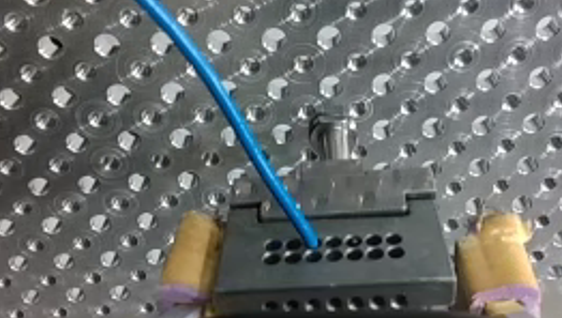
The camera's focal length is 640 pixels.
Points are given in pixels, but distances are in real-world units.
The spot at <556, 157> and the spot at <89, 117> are 18.6 centimetres apart.
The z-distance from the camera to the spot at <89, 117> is 25.5 centimetres.
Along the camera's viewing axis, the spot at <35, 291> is 30.5 centimetres out.
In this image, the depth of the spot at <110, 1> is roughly 23.0 centimetres.
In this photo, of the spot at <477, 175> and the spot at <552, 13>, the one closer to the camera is the spot at <552, 13>.
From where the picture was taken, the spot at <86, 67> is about 24.4 centimetres away.
